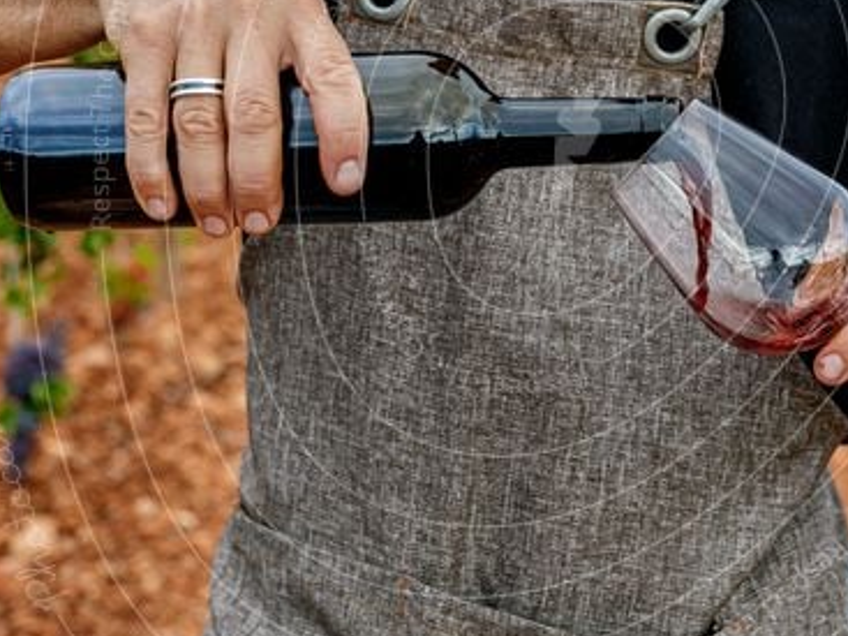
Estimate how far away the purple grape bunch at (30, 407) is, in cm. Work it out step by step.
Edge pixels: (53, 323), (14, 481)
Physical size ~ 29.6 cm
Size in pixels = sqrt((53 - 14)**2 + (481 - 323)**2) = 163 px
Focal length ~ 1740 px
Distance = focal length * physical size / size in pixels = 1740 * 29.6 / 163 = 316.0 cm
